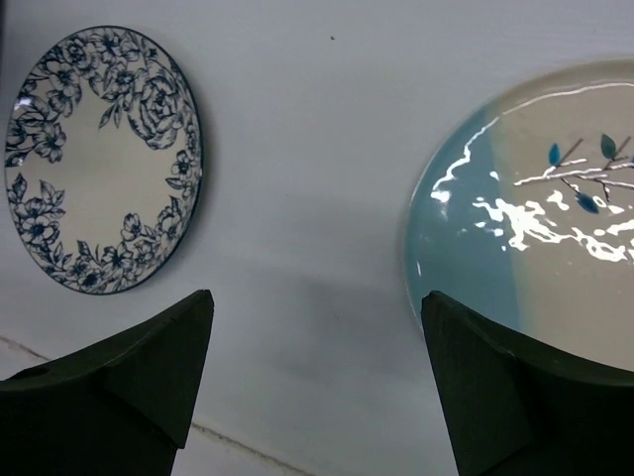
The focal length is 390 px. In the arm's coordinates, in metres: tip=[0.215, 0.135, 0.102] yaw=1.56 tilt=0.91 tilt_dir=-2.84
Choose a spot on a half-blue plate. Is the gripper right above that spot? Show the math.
Half-blue plate: at (515, 228)
Where the gripper would land: (382, 275)
Offset right in the image ≈ 0.080 m
Offset up in the image ≈ 0.030 m
Image right, in the arm's axes = (cos(yaw), sin(yaw)) = (cos(1.56), sin(1.56)) = (0.011, 1.000)
Image up, in the arm's axes = (-sin(yaw), cos(yaw)) = (-1.000, 0.011)
Move = offset right * image right + offset up * image up = 0.080 * (0.011, 1.000) + 0.030 * (-1.000, 0.011) = (-0.029, 0.080) m
New position = tip + move = (0.215, 0.135) + (-0.029, 0.080) = (0.186, 0.215) m
Length of the move = sqrt((-0.029)^2 + 0.080^2) = 0.085 m
Lined up (within 0.02 m)? 0.085 >= 0.02, so no
